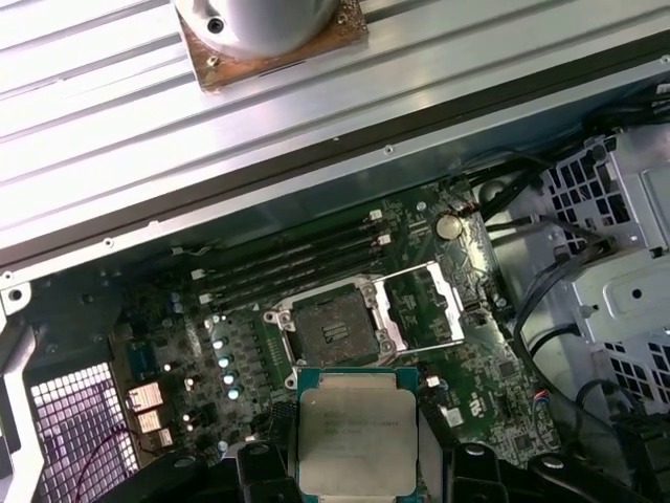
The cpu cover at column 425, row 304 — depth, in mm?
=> Approx. 336mm
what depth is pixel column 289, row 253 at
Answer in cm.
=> Approx. 33.8cm
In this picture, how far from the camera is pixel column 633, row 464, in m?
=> Approx. 0.273m
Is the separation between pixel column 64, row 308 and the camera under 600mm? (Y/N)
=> Y
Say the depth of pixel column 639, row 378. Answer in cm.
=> Approx. 30.7cm
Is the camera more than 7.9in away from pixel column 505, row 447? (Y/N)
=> Y
